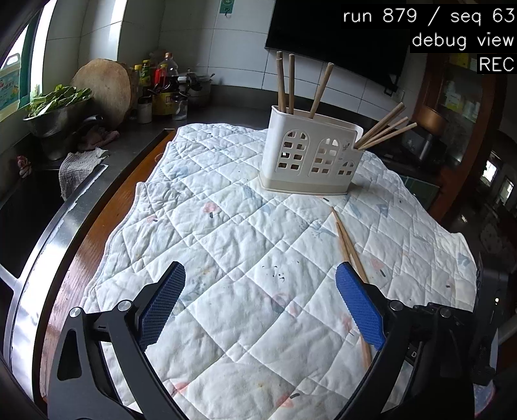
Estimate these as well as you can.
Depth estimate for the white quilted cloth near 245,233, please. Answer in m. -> 0.270
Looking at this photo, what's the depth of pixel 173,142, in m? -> 0.442
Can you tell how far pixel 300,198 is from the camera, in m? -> 0.354
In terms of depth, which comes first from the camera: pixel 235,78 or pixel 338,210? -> pixel 338,210
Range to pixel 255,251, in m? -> 0.250
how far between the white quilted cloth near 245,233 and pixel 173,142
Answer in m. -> 0.327
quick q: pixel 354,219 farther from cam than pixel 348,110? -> no
